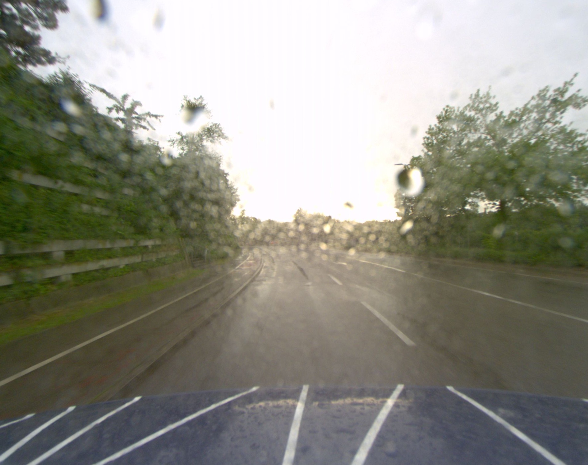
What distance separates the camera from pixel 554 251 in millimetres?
10988

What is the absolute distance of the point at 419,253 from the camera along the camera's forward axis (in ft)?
66.6

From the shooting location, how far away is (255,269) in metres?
16.3

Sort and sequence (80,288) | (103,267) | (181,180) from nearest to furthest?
(80,288)
(103,267)
(181,180)

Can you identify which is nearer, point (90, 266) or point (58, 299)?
point (58, 299)

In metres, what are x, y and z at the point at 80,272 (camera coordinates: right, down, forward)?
(-5.59, 1.06, 7.61)

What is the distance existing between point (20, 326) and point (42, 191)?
12.2 feet

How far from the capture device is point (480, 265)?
12.9 metres

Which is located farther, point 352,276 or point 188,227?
point 188,227

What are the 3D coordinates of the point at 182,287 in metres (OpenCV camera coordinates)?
(-4.13, 2.08, 10.57)

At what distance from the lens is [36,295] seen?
238 inches

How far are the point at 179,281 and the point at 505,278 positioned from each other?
40.4 feet

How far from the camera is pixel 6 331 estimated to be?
5178mm

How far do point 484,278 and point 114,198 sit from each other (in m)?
13.7

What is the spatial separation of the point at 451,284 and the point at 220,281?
8823 millimetres

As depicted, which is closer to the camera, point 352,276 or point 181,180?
point 352,276

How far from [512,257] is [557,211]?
5.87m

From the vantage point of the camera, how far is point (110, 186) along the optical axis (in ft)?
34.0

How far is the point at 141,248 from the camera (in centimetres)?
1117

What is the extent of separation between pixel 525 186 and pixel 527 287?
357 inches

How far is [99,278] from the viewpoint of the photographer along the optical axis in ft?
27.0

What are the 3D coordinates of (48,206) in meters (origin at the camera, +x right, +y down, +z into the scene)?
(-6.18, -0.65, 7.44)

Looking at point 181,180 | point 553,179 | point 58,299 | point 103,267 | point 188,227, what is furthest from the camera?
point 188,227
